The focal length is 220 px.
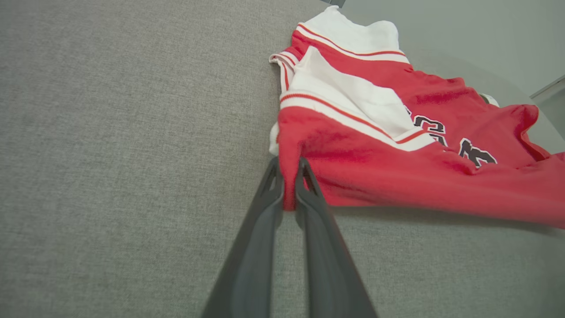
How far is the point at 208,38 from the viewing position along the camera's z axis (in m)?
0.208

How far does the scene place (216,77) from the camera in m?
0.188

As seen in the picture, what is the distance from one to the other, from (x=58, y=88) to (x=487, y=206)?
353 millimetres

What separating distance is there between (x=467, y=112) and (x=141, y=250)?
38.8cm

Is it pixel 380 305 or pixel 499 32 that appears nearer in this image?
pixel 380 305

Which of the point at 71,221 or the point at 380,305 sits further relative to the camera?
the point at 380,305

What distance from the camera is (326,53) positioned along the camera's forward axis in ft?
0.795

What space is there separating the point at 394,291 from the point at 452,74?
373mm

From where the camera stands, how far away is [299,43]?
9.34 inches

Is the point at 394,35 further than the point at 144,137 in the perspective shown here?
Yes

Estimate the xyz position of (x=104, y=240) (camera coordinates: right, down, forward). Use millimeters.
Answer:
(-102, 51, 119)

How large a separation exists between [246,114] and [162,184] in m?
0.082

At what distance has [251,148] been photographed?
16.7 cm

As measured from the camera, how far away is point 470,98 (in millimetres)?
297

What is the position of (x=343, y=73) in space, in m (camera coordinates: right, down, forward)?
(0.062, -0.078, 0.214)

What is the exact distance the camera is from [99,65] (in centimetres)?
16.2

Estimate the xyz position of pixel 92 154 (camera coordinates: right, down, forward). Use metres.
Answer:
(-0.121, 0.001, 0.134)

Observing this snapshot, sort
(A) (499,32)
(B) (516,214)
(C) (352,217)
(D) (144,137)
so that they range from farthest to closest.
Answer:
(A) (499,32) → (B) (516,214) → (C) (352,217) → (D) (144,137)

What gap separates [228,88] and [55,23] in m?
0.157

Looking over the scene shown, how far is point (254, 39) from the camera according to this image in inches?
8.96

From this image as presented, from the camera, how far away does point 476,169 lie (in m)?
0.213

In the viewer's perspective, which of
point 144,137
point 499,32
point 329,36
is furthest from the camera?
point 499,32

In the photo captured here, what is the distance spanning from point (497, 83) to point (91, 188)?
0.655 meters
